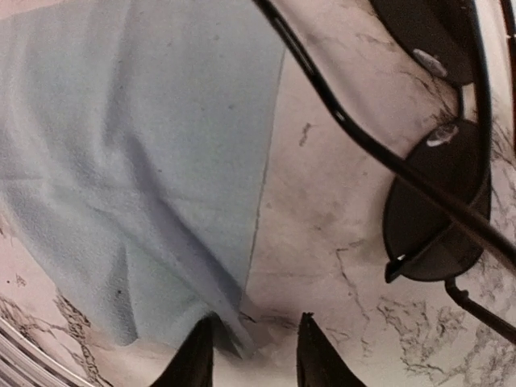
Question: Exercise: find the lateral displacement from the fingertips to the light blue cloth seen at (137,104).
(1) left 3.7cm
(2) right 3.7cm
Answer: 1

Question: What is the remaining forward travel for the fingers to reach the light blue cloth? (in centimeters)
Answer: 2.3cm

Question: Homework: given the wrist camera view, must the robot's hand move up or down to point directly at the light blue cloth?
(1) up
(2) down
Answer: 1

